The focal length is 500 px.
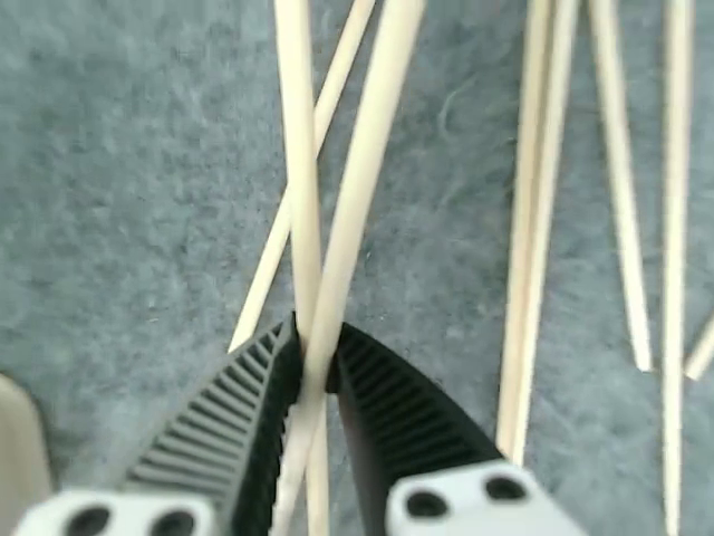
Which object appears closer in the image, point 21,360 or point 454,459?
point 454,459

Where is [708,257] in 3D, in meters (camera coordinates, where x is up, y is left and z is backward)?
(0.004, -0.112, -0.160)

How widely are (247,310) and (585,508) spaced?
0.464ft

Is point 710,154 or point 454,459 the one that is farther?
point 710,154

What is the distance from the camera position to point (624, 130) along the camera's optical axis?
0.496 feet

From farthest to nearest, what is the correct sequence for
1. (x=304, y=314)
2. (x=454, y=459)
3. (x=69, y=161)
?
(x=69, y=161) → (x=304, y=314) → (x=454, y=459)

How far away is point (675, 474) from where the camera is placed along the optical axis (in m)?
0.181

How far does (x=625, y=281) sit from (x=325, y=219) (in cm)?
9.9

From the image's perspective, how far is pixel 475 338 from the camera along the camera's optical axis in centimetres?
17.0

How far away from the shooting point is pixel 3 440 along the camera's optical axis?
0.502 ft

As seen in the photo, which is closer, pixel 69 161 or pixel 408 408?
pixel 408 408

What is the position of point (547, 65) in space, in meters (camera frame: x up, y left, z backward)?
(0.061, -0.057, -0.151)

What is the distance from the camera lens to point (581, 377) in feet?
0.560

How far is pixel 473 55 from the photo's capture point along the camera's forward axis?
14.6 centimetres

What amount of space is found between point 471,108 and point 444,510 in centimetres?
11.4

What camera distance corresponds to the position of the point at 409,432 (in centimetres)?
9.3

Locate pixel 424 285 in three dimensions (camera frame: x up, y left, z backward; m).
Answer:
(-0.005, -0.023, -0.165)

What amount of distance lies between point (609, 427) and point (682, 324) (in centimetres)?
4.2

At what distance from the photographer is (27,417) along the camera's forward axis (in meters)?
0.164

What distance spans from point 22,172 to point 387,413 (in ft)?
0.436

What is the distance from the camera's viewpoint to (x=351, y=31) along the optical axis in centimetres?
15.2

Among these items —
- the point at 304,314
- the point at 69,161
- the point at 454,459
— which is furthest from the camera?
the point at 69,161

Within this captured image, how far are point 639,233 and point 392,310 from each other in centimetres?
8.2
